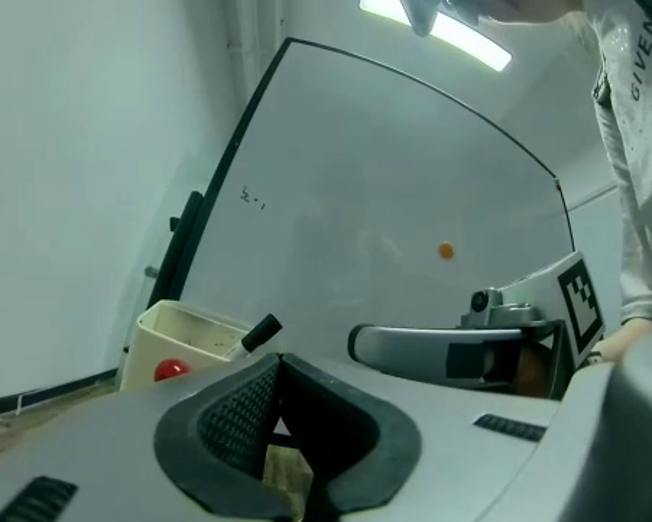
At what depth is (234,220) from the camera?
32.0 centimetres

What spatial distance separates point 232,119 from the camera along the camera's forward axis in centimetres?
259.7

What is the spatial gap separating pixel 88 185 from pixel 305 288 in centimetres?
168.0

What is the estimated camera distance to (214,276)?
29.4 cm

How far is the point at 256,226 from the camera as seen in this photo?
12.90 inches

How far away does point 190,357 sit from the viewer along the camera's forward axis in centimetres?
17.1

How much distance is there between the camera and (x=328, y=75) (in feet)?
1.53

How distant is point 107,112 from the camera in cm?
81.6

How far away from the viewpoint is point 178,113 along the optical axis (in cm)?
154.5

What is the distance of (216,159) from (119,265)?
1858mm

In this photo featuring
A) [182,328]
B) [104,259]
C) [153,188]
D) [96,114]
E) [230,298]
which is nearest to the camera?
[182,328]

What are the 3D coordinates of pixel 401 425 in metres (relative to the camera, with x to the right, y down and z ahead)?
(0.023, 0.046, 0.054)

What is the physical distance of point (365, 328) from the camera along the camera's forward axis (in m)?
0.14

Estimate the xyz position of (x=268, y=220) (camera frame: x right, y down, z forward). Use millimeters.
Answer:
(-91, -65, 336)

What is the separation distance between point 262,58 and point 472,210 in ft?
11.17

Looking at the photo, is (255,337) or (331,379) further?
(255,337)

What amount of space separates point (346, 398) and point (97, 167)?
6.069ft

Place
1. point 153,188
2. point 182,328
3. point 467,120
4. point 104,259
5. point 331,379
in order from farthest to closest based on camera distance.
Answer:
1. point 153,188
2. point 104,259
3. point 467,120
4. point 182,328
5. point 331,379

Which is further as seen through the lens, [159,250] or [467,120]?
[159,250]

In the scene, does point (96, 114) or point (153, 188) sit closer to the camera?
point (96, 114)

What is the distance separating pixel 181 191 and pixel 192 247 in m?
2.24

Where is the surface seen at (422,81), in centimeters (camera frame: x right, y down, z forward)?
(34.5, -57.2, 58.3)

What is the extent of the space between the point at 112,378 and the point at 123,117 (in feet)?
7.37
